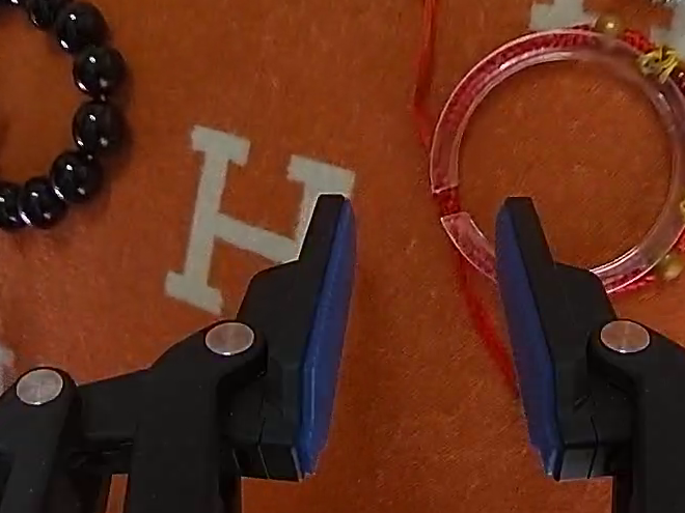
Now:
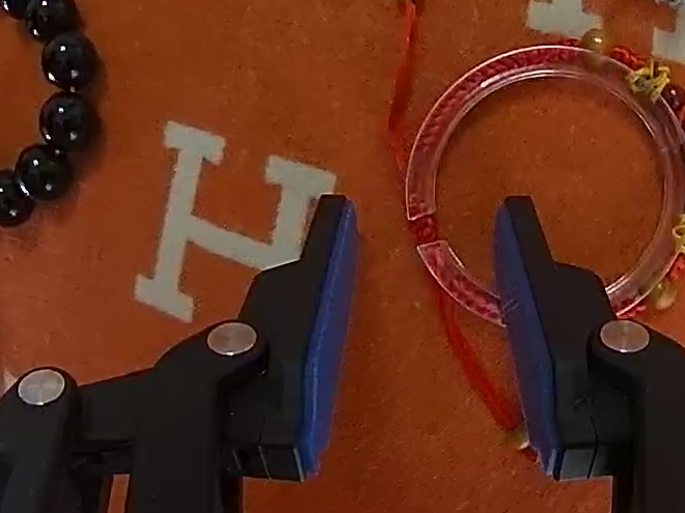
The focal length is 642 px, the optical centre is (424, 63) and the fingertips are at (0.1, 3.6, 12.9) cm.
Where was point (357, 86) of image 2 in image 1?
[374, 88]
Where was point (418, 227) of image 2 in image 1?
[441, 200]
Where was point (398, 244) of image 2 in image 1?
[412, 237]
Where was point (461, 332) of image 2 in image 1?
[481, 303]
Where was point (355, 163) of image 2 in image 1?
[373, 160]
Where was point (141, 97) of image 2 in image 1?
[168, 104]
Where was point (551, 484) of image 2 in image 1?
[554, 481]
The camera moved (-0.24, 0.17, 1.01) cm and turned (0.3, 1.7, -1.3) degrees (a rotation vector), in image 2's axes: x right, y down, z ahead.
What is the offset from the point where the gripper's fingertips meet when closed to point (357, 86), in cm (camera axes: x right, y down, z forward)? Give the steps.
Match in image 1: (374, 88)
Lens distortion: small
With the camera's turn undone = (374, 88) rotated by (-0.3, -1.7, 1.3) degrees = (354, 90)
Shift in y = 90 - 86 = 4 px, too small to triangulate
Depth ~ 15.9 cm
Right of the camera = (x - centre x) * depth / focal length = (357 - 424) * 15.9 / 642 = -1.7 cm
Down from the camera = (y - centre y) * depth / focal length = (86 - 63) * 15.9 / 642 = 0.6 cm
Offset = (right, down, depth) - fingertips = (-1.7, 0.6, 15.9) - (0.1, 3.6, 12.9) = (-1.8, -3.0, 3.0) cm
If I closed now, would that point be between the fingertips? no
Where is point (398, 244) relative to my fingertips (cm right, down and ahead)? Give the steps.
Match in image 1: (412, 237)
Lens distortion: small
With the camera's turn undone = (412, 237) rotated by (-0.3, -1.7, 1.3) degrees = (389, 240)
Shift in x = 389 - 398 = -9 px, too small to triangulate
Depth ~ 15.0 cm
Right of the camera = (x - centre x) * depth / focal length = (398 - 424) * 15.0 / 642 = -0.6 cm
Down from the camera = (y - centre y) * depth / focal length = (244 - 63) * 15.0 / 642 = 4.2 cm
Offset = (right, down, depth) - fingertips = (-0.6, 4.2, 15.0) - (0.1, 3.6, 12.9) = (-0.7, 0.6, 2.1) cm
If I closed now, would that point be between the fingertips? no
